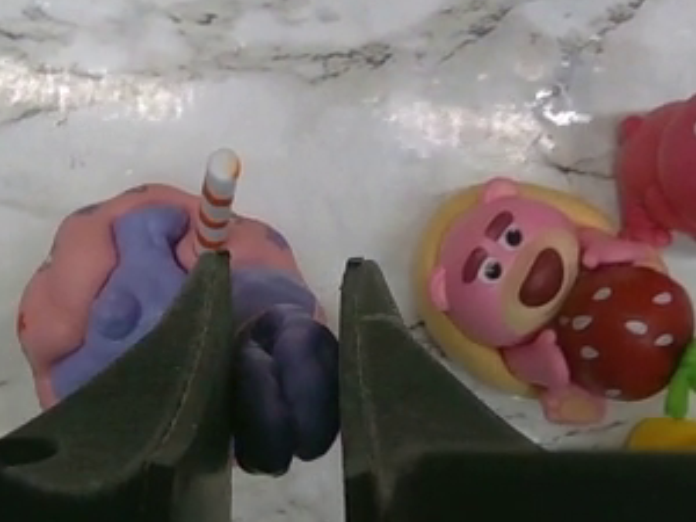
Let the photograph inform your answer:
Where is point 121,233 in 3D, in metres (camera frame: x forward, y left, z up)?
(0.185, 0.046, 0.006)

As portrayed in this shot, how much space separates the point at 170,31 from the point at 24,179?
5.3cm

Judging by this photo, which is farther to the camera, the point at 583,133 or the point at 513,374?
the point at 583,133

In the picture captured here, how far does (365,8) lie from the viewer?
0.781 feet

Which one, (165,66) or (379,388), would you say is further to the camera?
(165,66)

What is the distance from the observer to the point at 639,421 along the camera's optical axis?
25.5 centimetres

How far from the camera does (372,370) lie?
99mm

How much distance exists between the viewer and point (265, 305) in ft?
0.451

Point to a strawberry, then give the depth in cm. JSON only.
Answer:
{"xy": [625, 332], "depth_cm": 19.8}

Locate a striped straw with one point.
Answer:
(216, 203)

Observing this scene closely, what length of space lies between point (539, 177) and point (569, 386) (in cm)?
6.1

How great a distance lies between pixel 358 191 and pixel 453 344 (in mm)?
47

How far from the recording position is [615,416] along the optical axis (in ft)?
0.834

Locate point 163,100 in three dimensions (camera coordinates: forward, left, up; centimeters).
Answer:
(23.0, 4.7, 4.1)

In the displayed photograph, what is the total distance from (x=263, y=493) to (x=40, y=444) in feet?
0.546

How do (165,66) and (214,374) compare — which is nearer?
(214,374)

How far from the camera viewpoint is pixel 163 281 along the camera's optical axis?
0.592ft

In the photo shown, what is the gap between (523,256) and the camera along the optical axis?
8.28 inches

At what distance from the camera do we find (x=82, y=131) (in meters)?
0.227
